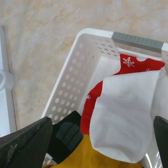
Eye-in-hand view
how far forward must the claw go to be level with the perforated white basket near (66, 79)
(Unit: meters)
0.134 m
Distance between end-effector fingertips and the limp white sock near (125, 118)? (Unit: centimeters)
8.8 cm
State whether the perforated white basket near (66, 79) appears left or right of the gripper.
left
